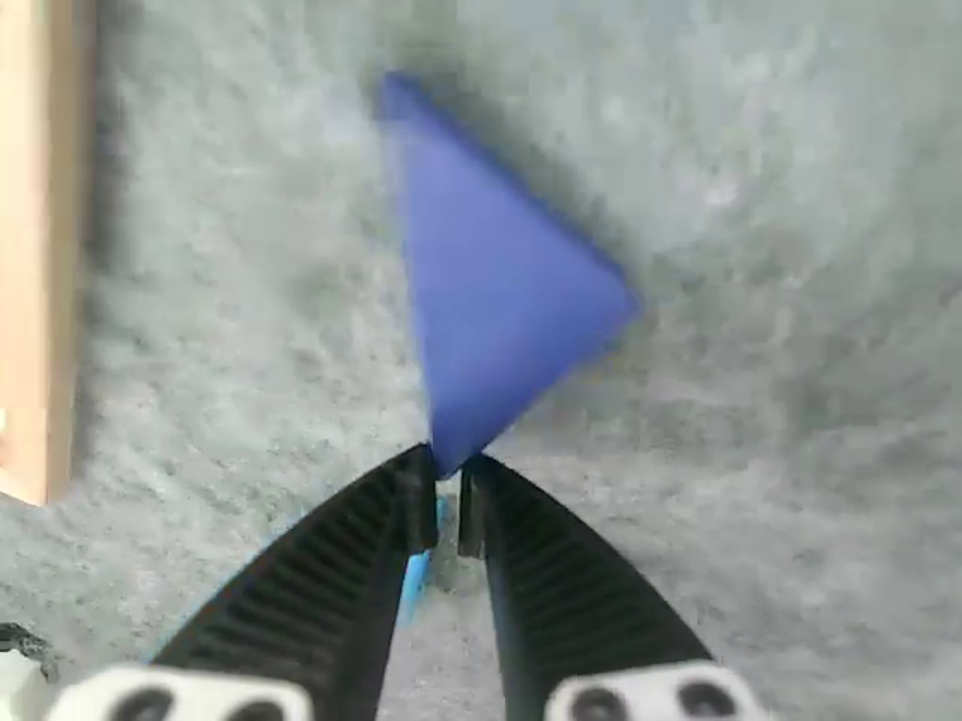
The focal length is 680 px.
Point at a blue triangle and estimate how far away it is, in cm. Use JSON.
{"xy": [516, 299], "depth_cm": 10.3}
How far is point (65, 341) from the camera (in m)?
0.131
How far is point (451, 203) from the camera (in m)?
0.096
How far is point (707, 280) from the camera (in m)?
0.103
